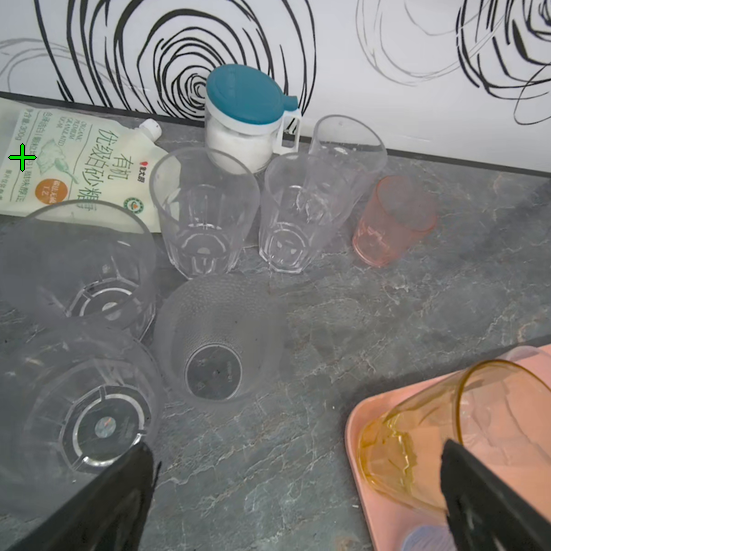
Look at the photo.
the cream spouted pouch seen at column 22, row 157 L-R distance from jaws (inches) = 10.2 to the left
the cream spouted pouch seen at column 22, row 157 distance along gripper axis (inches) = 9.9
